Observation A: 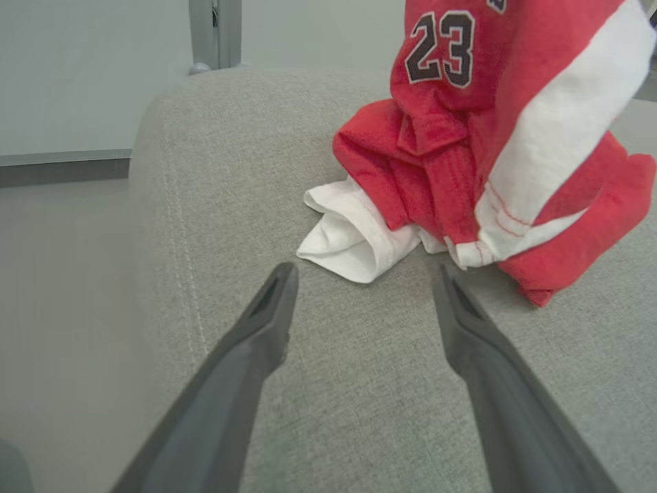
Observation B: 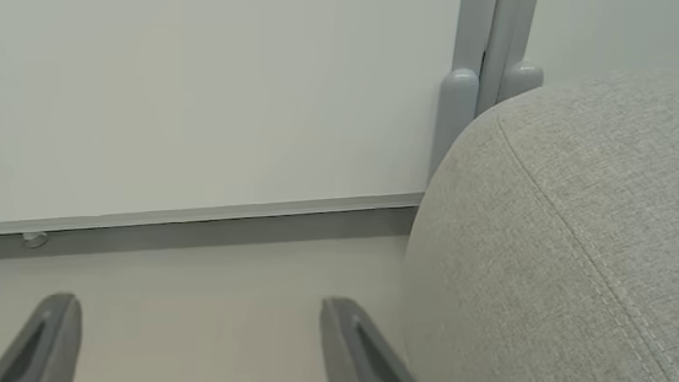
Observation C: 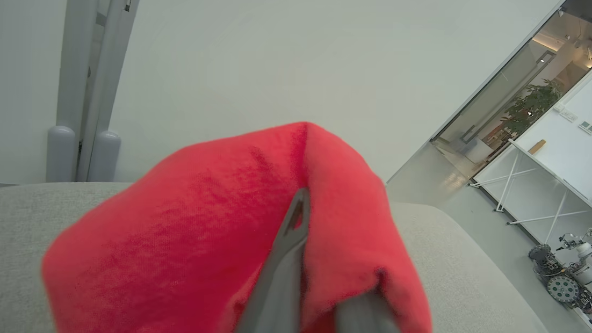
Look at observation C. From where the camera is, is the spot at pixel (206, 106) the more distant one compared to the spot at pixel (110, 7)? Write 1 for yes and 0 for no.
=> 1
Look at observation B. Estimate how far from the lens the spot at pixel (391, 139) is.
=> Roughly 0.759 m.
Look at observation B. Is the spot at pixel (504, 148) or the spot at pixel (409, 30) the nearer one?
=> The spot at pixel (504, 148).
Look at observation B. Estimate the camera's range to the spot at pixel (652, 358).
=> Roughly 0.276 m.
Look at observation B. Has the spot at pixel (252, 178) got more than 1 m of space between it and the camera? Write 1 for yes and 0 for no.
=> 0
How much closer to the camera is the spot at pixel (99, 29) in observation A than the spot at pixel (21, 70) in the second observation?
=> 0.149 m.
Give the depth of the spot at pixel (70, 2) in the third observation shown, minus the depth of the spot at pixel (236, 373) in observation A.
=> 0.300 m.
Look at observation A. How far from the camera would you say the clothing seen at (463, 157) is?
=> Roughly 0.164 m.
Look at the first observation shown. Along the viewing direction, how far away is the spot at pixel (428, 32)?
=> Roughly 0.149 m.
